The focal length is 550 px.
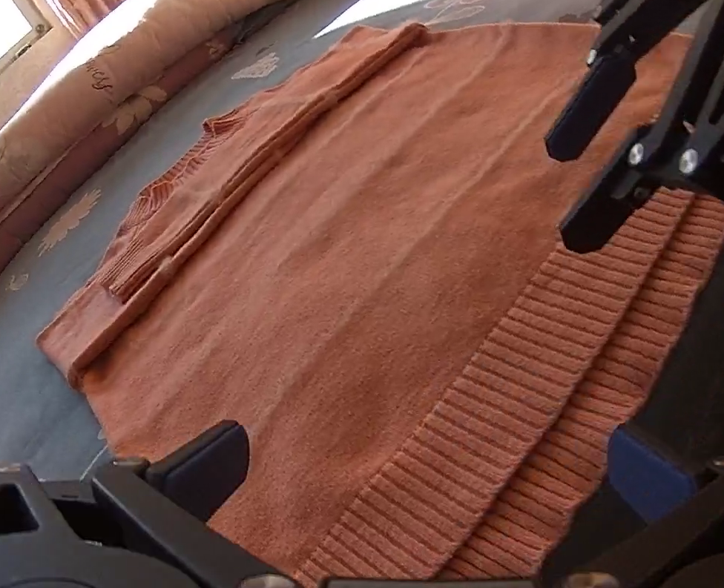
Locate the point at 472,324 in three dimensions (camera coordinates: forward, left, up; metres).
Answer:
(0.256, -0.051, -0.014)

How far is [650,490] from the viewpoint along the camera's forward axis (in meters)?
0.107

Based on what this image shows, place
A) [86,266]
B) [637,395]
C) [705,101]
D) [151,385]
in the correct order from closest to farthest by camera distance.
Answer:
[705,101], [637,395], [151,385], [86,266]

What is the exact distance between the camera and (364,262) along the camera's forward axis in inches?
12.76

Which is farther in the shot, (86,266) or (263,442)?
(86,266)

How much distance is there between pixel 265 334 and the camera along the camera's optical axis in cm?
32.8

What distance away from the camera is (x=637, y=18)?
6.85 inches

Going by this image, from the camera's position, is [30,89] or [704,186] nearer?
[704,186]

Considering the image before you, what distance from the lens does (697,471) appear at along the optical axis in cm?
9.0

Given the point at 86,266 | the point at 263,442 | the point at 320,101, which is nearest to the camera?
the point at 263,442

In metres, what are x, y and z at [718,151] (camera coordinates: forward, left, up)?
(0.116, -0.089, 0.037)

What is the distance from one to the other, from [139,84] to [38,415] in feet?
2.478

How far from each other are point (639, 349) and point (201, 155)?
543 millimetres

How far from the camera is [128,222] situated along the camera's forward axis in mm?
596

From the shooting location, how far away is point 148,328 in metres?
0.420

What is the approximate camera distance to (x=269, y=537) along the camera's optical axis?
0.237 m

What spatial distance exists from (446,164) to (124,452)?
280 millimetres

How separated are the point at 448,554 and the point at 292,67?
663 millimetres

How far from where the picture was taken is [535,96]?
35.8 cm

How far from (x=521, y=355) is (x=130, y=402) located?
271 millimetres

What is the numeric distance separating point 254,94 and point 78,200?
1.450 feet

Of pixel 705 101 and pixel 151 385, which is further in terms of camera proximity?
pixel 151 385

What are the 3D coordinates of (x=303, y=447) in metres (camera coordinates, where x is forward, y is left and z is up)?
(0.258, 0.029, -0.073)
